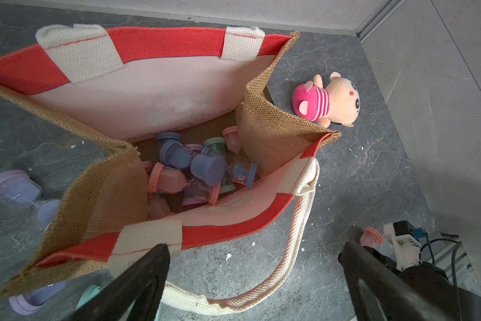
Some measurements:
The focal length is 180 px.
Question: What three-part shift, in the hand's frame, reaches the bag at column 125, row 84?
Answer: Left 120 millimetres; up 67 millimetres; forward 113 millimetres

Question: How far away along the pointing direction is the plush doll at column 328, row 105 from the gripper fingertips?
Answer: 373 millimetres

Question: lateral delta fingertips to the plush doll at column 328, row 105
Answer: Right 176 millimetres

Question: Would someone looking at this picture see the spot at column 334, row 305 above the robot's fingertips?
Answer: No

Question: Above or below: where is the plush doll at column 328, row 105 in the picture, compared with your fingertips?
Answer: Above

